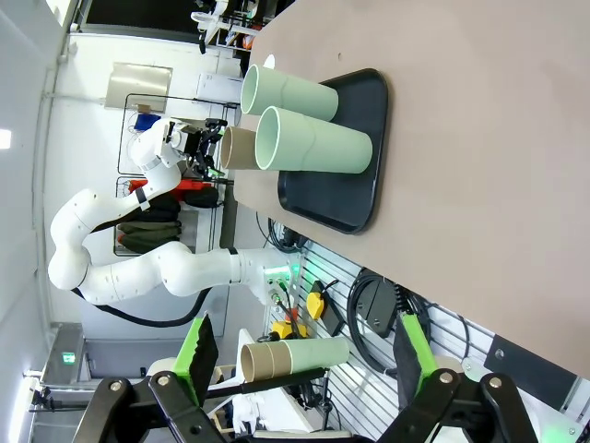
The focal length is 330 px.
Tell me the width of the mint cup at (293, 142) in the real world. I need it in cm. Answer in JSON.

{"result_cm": 7.2}

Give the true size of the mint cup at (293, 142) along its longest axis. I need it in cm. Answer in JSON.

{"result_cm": 17.2}

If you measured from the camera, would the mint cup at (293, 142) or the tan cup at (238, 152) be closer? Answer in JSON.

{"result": "mint cup"}

